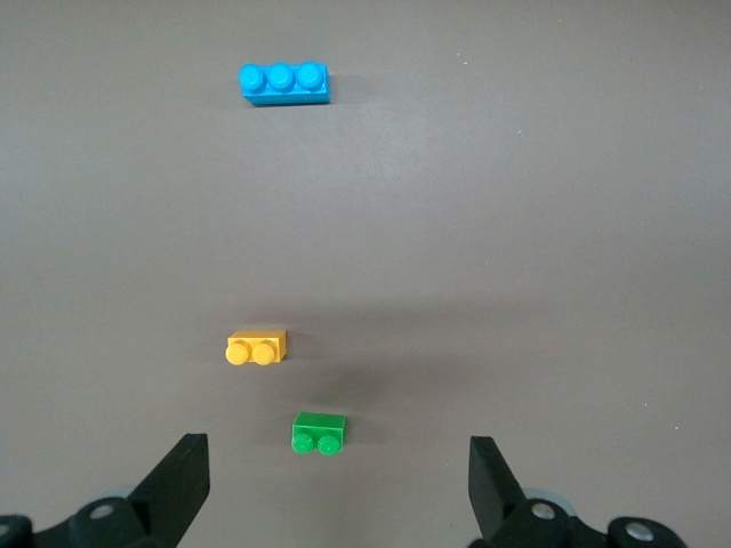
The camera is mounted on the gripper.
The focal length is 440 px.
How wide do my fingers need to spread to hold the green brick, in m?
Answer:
Best guess: 0.064 metres.
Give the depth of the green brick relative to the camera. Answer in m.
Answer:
Maybe 0.538 metres.
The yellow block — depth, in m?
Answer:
0.517 metres.
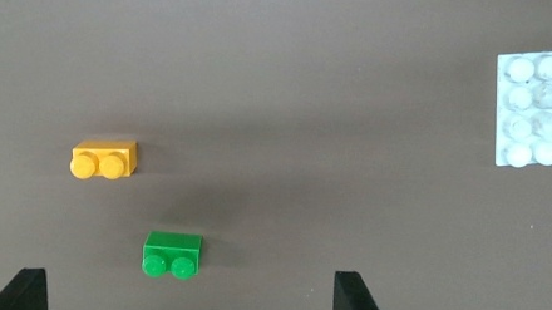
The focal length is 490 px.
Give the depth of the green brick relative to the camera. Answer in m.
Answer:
Maybe 0.538 metres.
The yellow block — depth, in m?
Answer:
0.514 metres.
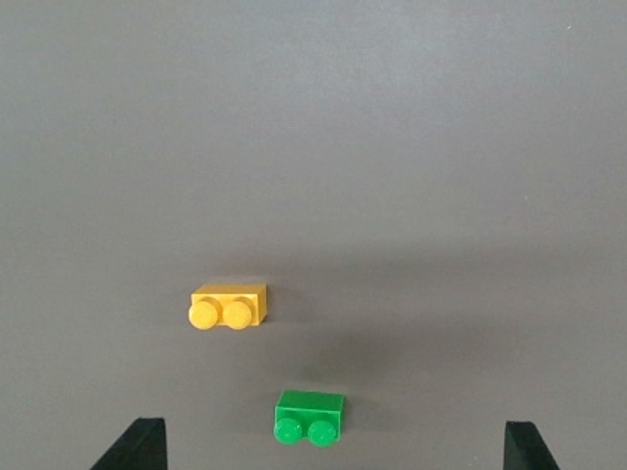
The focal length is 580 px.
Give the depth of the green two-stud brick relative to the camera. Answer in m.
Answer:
Maybe 0.537 metres.
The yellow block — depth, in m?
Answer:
0.515 metres.
